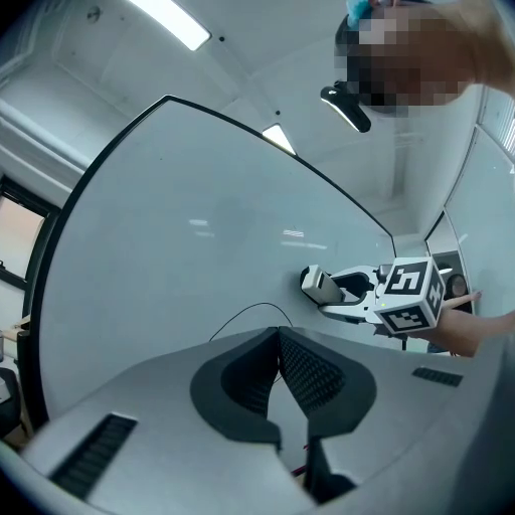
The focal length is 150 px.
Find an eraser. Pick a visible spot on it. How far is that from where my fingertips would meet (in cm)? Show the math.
Where the fingertips would meet: pixel (287, 325), depth ≈ 11.0 cm
Eraser: pixel (321, 285), depth ≈ 25.7 cm
Forward = object depth - fingertip depth = 25.7 - 11.0 = 14.7 cm
Right of the fingertips ≈ 7.0 cm
Down from the fingertips ≈ -0.2 cm
Distance = √(forward² + right² + down²) = √(14.7² + 7.0² + (-0.2)²) = 16.3 cm
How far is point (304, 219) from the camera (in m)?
0.365
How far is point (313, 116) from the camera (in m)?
1.423
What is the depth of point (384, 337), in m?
0.490
